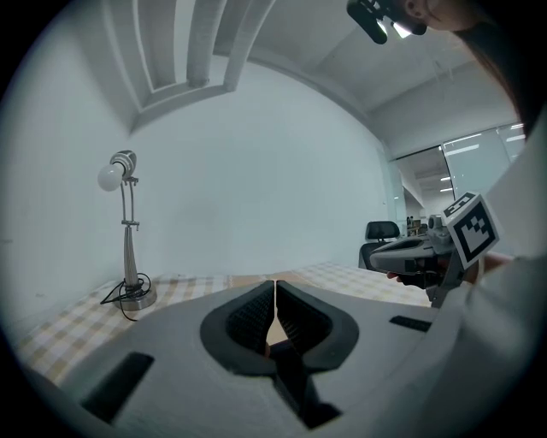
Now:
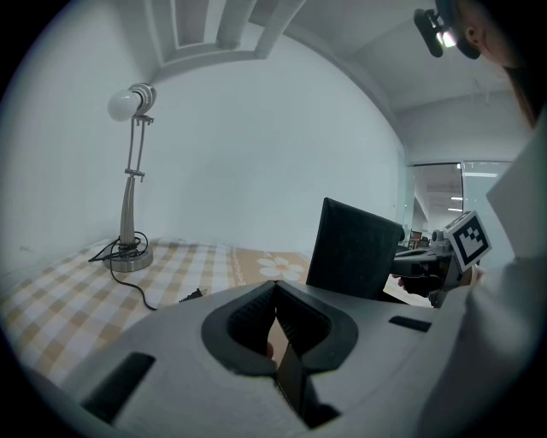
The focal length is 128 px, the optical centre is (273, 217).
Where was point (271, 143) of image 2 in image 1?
[249, 173]
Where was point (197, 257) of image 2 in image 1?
[197, 290]
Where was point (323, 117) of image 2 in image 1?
[296, 137]
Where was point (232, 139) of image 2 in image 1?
[213, 176]
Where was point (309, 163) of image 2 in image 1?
[289, 184]
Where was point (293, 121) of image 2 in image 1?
[267, 147]
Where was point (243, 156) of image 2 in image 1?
[225, 191]
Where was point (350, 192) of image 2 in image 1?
[335, 201]
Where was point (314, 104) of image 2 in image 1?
[285, 127]
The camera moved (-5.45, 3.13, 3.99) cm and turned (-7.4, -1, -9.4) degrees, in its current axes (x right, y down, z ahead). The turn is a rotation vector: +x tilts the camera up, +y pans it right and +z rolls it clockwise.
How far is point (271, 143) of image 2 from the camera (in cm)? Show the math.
In image 1: (249, 173)
Lens distortion: too large to triangulate
Depth by eye ≈ 56.0 cm
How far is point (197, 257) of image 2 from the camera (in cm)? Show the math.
In image 1: (197, 290)
Lens distortion: too large to triangulate
Depth by eye ≈ 39.3 cm
